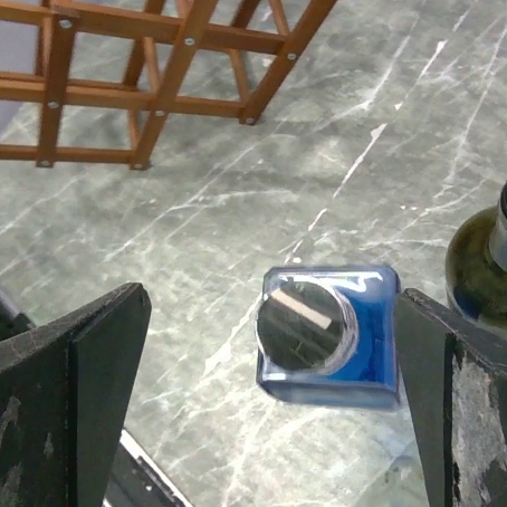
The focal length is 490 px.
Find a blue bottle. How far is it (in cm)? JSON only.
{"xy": [325, 334], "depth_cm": 16.2}
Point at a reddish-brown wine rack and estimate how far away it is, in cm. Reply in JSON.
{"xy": [108, 73], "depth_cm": 68.9}
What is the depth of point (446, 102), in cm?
51.1
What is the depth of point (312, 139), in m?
0.550
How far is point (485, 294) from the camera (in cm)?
26.2
